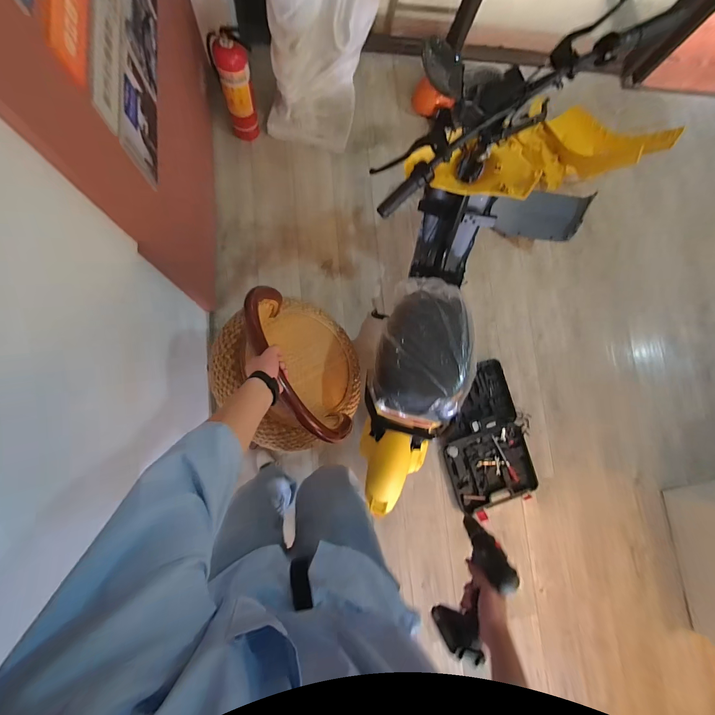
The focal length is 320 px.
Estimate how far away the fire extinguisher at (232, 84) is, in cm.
137.9
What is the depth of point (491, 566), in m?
0.635
